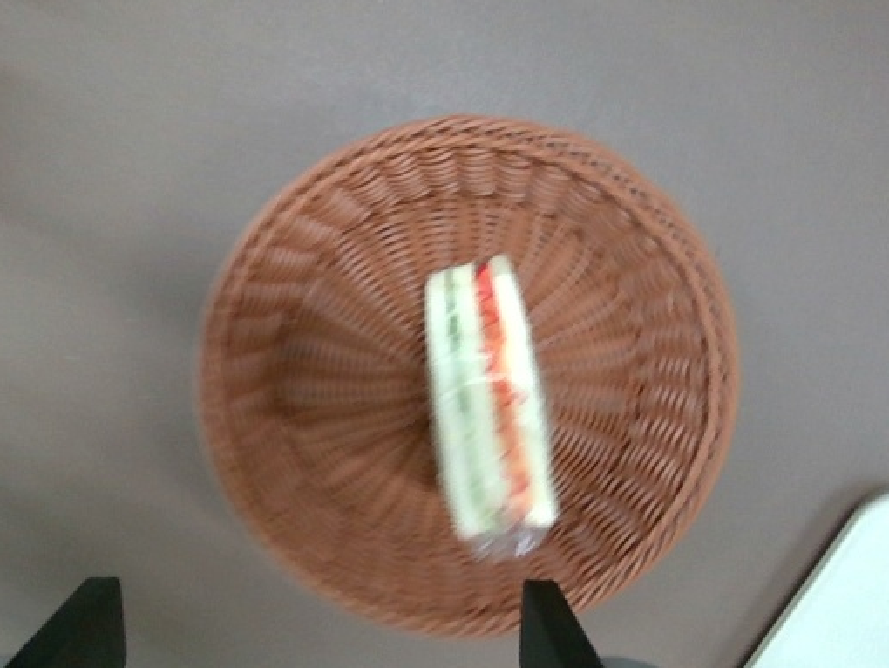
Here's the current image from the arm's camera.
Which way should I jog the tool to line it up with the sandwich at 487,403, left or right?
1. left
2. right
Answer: 2.
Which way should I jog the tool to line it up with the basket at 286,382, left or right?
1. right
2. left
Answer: 2.
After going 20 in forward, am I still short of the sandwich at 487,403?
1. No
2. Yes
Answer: 1.
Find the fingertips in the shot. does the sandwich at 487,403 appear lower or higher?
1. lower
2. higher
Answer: 2.
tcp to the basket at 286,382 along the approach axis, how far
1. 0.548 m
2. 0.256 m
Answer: 2.
